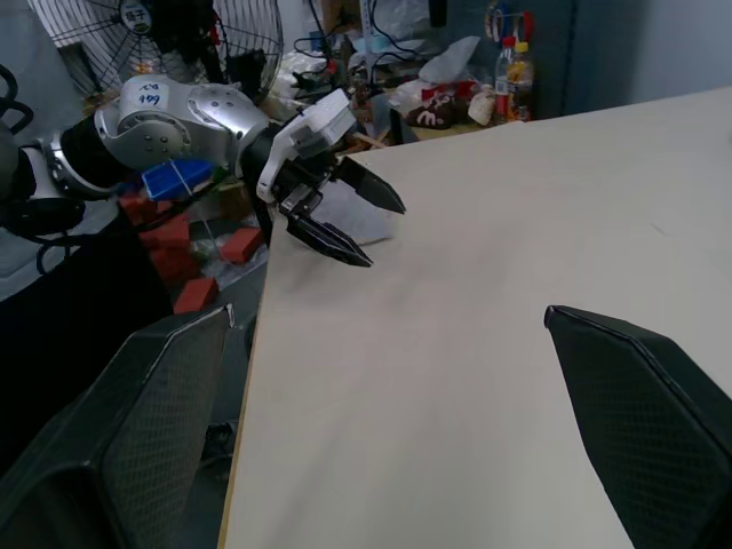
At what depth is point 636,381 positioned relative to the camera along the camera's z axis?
7.1 centimetres

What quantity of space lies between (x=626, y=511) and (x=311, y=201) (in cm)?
31.8

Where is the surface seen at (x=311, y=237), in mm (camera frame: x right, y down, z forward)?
(-44, -28, 366)

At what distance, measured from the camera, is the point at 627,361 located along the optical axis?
73mm

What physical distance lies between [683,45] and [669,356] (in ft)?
3.504

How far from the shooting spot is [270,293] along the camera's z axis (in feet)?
1.460

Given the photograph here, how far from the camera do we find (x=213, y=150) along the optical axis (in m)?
0.385

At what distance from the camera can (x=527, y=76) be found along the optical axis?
1.014 meters

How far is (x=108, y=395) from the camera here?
0.203ft

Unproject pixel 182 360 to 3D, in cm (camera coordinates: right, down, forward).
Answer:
(-3.1, 1.5, 7.5)

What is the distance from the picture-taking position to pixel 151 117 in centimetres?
35.4

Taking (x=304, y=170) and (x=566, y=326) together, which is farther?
(x=304, y=170)

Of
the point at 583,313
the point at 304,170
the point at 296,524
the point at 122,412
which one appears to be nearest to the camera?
the point at 122,412

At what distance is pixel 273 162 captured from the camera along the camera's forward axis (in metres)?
0.341

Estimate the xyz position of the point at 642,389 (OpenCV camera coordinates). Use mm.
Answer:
(43, 19, 69)

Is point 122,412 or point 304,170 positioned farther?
point 304,170

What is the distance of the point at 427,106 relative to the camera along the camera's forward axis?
112.3 cm

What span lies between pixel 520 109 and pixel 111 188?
931 mm

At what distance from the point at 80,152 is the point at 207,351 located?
37.2cm

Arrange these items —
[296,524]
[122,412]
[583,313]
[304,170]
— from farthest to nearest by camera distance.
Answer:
1. [304,170]
2. [296,524]
3. [583,313]
4. [122,412]

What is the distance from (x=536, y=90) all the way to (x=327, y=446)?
1065 mm

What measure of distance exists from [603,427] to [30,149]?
0.456 metres

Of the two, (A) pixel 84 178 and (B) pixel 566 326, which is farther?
(A) pixel 84 178
